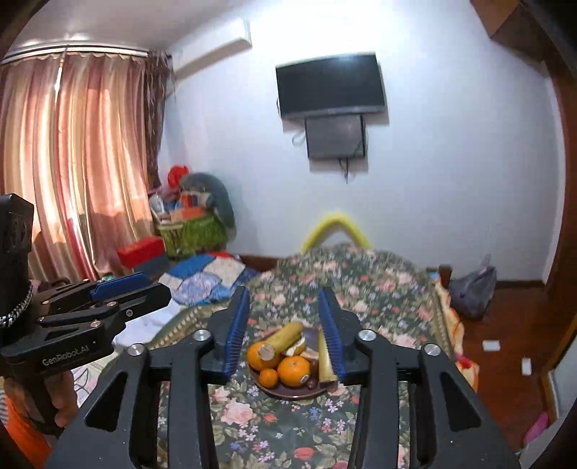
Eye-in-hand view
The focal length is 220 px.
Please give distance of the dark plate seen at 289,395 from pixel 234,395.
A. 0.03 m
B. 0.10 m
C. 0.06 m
B
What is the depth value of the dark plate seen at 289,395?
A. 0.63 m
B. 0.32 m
B
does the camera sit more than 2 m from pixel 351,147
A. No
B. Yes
A
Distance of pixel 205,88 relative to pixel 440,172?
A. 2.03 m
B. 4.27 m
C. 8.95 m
A
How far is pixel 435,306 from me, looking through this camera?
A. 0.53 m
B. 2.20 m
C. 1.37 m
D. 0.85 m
A
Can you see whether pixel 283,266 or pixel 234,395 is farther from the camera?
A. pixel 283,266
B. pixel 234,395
A
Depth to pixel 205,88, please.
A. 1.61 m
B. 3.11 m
A
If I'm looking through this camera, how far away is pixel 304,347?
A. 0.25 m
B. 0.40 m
B
